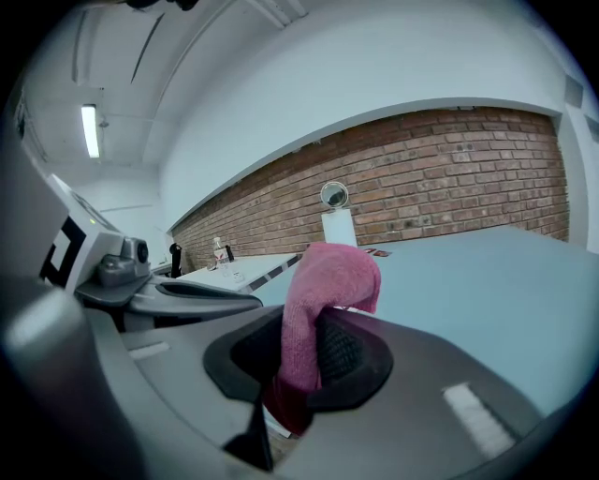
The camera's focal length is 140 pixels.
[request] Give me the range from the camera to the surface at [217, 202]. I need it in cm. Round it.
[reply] 138 cm
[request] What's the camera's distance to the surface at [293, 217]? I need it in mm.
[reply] 955 mm
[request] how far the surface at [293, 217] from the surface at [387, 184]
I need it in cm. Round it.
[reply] 61 cm
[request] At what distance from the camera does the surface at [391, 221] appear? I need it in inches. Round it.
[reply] 27 in
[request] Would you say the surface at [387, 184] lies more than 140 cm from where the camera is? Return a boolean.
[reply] false
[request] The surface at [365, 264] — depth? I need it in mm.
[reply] 97 mm
